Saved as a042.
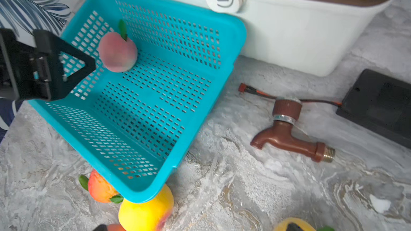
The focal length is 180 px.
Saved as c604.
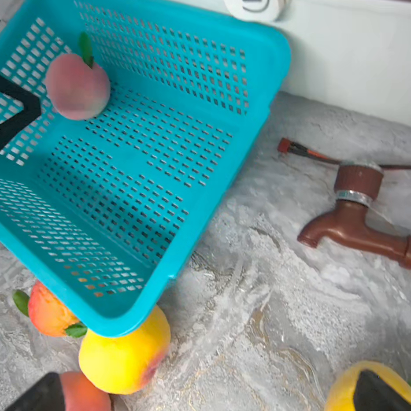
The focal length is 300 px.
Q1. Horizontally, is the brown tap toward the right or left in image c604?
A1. Right.

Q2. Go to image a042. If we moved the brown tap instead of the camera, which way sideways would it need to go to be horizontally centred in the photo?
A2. Left.

